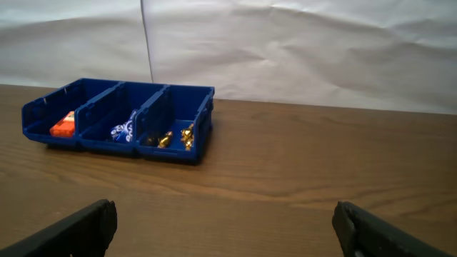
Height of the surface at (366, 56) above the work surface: 13.2 cm.
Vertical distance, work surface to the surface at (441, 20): 20.6 cm.
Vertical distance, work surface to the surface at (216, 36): 15.9 cm.
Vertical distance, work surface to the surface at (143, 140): 4.0 cm.
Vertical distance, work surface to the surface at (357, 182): 0.0 cm.
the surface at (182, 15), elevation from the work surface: 20.1 cm.
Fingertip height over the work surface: 17.0 cm.
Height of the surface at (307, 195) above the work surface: 0.0 cm.
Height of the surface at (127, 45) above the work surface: 13.0 cm.
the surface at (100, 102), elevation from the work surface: 7.5 cm.
